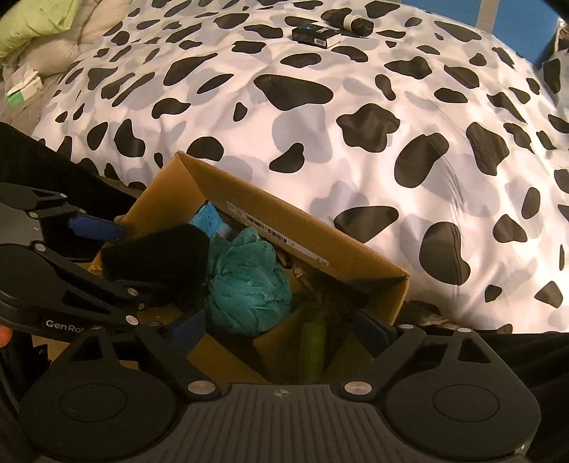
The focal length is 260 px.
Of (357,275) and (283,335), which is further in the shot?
(283,335)

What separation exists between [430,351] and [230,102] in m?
0.335

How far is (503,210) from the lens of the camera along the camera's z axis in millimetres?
208

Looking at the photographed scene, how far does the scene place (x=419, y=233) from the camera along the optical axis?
24.2cm

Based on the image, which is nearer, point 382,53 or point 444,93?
point 444,93

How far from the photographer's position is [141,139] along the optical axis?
0.332 m

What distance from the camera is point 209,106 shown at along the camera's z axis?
0.303 meters

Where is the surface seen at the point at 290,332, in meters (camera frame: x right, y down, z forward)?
(0.010, 0.092, 0.281)

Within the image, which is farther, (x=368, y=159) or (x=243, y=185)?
(x=368, y=159)

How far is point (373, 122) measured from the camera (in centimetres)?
26.4

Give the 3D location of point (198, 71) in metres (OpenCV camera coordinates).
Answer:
(-0.126, -0.268, 0.328)

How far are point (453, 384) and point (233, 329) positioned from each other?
0.829 ft

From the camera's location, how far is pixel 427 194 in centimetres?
23.9

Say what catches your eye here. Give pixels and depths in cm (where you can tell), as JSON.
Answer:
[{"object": "teal mesh bath pouf", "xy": [245, 284]}, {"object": "open cardboard box", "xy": [355, 260], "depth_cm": 22.1}, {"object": "black sponge", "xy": [160, 253]}, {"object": "small black box", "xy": [314, 33], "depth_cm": 33.6}, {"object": "dark roll", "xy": [350, 19]}, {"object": "cow-print duvet", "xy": [355, 107], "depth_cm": 27.6}]

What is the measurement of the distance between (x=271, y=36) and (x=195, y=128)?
25.8cm

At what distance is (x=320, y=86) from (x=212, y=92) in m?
0.145

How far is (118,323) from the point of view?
0.107m

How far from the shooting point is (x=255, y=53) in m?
0.341
